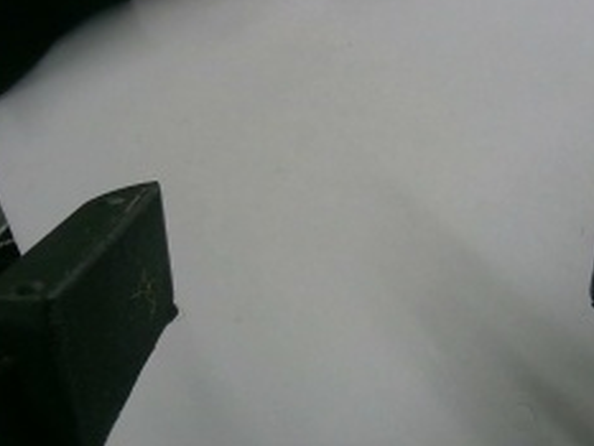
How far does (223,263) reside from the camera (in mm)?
201

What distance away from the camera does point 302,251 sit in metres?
0.190

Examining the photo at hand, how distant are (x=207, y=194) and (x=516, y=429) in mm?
141

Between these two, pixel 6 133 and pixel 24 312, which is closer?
pixel 24 312

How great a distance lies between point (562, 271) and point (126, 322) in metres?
0.120

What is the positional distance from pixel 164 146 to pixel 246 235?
7.1 centimetres

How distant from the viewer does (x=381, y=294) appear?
6.69 inches

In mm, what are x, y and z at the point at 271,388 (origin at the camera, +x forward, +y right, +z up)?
(168, -7, -50)

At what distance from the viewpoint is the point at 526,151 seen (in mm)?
176

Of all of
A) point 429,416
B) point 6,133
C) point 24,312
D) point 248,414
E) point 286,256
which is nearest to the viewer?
point 24,312

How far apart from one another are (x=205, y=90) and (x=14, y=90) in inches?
5.39

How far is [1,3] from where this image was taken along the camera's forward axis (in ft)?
1.064

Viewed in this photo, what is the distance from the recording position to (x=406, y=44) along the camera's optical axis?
0.225 metres

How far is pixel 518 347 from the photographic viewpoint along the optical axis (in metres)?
0.145

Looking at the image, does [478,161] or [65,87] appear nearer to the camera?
[478,161]

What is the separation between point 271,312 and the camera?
0.598ft

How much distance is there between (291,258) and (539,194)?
83 mm

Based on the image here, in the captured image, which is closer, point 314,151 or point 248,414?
point 248,414

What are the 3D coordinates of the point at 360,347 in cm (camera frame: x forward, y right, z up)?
(16.3, 1.9, -3.7)

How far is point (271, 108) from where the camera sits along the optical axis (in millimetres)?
236

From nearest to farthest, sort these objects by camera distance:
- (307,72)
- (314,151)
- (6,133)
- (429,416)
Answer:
(429,416)
(314,151)
(307,72)
(6,133)

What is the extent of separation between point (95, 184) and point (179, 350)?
0.101 m

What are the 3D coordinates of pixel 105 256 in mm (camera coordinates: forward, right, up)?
(81, -27, -5)
